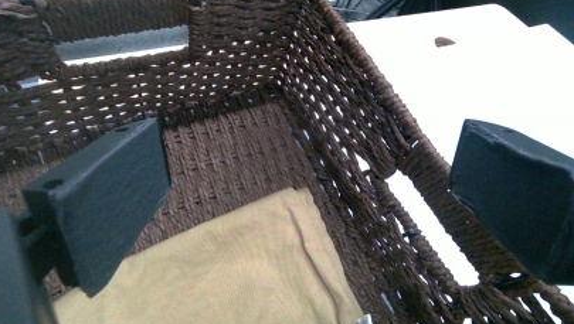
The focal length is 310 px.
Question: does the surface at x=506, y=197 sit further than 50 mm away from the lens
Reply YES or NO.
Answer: YES

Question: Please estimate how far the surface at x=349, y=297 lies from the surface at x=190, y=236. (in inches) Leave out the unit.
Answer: 4.3

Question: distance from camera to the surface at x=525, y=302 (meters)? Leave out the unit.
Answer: 0.151

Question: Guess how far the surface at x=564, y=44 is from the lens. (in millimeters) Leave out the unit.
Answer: 555

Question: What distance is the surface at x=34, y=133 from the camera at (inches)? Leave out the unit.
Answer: 8.4

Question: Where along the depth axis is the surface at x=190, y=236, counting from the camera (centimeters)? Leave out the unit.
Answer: 20.2

